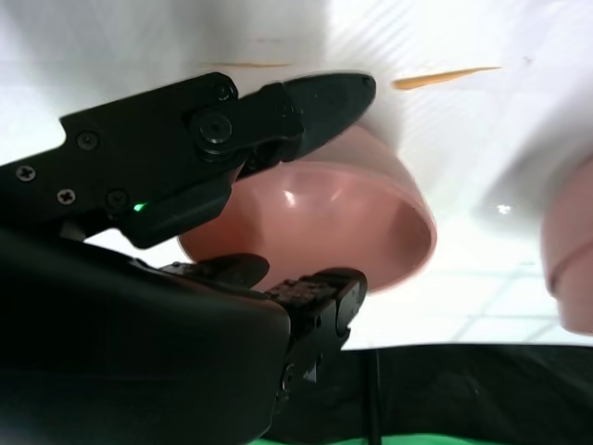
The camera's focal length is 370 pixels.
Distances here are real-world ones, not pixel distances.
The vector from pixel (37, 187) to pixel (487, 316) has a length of 42 centimeters.
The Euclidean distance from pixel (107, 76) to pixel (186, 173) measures 12 centimeters.
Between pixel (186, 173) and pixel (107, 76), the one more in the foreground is pixel (186, 173).
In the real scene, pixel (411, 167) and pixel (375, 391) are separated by 62 centimeters, point to point.
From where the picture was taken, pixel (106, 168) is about 7 centimeters away.
